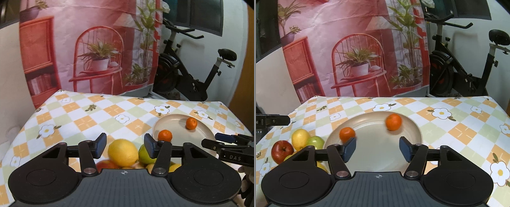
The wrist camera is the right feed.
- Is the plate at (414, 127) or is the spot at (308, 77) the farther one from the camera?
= spot at (308, 77)
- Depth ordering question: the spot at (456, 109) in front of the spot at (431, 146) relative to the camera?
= No
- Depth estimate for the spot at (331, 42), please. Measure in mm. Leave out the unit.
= 692
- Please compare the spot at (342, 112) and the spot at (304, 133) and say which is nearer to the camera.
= spot at (304, 133)
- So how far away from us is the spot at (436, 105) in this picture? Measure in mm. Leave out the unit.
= 325
